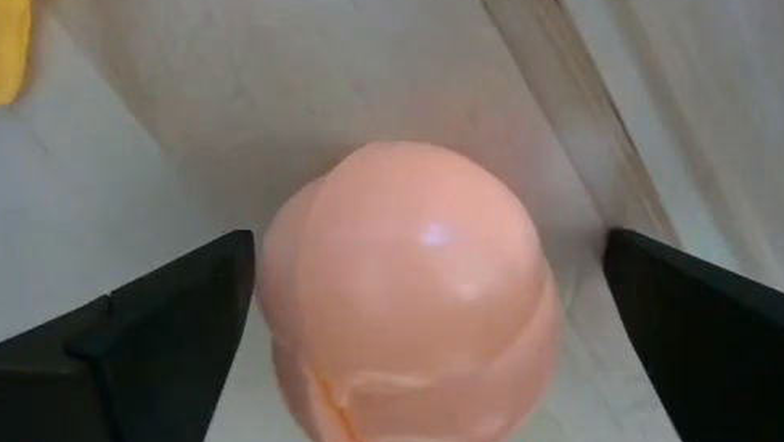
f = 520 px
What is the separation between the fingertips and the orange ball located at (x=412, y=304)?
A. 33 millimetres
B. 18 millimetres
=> A. 33 millimetres
